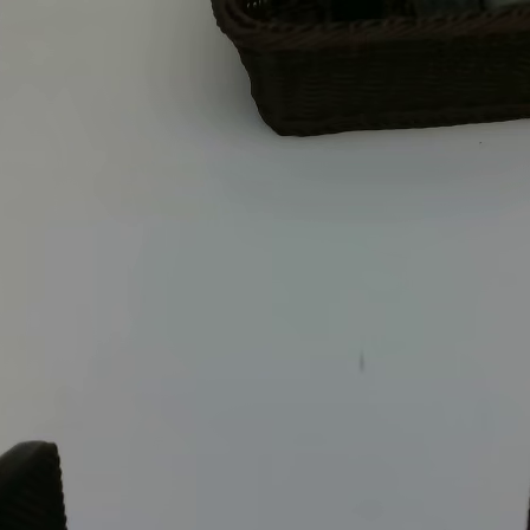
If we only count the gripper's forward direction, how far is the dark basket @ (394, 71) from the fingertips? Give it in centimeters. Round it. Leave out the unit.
38

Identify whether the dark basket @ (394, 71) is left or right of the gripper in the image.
right

